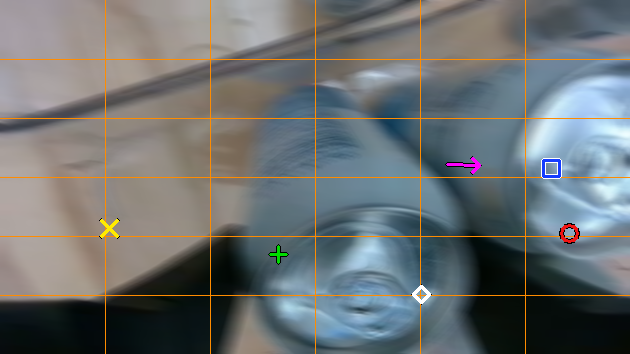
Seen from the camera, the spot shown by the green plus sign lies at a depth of 68 millimetres.
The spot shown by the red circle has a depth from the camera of 79 millimetres.
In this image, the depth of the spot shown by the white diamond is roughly 80 millimetres.
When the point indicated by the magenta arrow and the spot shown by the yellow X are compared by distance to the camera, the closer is the point indicated by the magenta arrow.
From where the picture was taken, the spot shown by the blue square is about 76 millimetres away.
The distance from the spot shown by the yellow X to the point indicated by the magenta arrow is 201 millimetres.
